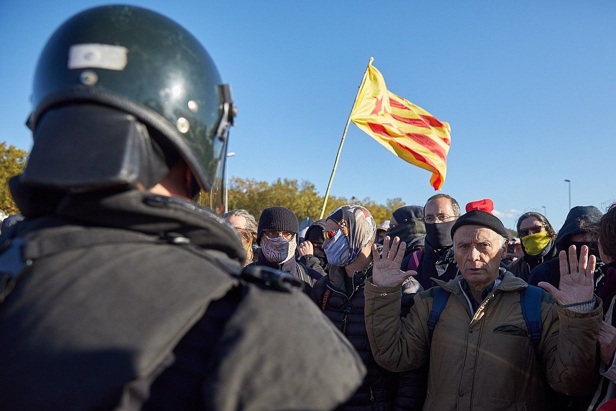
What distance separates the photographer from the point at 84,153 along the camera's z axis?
1.08 m

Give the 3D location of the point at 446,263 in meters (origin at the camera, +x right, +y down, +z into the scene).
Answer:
(1.38, 0.57, 4.66)

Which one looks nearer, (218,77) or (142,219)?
(142,219)

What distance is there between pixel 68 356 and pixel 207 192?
0.61 meters

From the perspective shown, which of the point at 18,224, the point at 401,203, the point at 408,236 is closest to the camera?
the point at 18,224

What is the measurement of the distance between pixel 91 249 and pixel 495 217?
3.16 metres

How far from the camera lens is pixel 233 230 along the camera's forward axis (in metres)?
1.26

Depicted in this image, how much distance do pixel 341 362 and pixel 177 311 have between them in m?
0.38

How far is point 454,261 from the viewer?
15.0 feet

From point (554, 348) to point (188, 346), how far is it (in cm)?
253

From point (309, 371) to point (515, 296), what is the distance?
2.44m

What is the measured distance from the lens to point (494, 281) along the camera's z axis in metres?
3.23

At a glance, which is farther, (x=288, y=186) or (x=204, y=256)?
(x=288, y=186)

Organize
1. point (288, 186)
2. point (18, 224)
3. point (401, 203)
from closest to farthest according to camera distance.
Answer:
1. point (18, 224)
2. point (288, 186)
3. point (401, 203)

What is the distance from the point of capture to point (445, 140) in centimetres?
918

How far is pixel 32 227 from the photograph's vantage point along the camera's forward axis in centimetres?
113

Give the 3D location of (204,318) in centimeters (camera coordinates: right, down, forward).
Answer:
(-24, 26, 108)

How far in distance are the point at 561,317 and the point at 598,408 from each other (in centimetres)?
48

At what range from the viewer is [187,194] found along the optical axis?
1.38 meters

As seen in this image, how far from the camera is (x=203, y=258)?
114cm

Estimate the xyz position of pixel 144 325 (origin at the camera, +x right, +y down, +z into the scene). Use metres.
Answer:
(-0.34, 0.25, 0.98)

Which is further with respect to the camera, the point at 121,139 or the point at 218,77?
the point at 218,77

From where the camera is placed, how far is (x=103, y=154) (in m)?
1.08
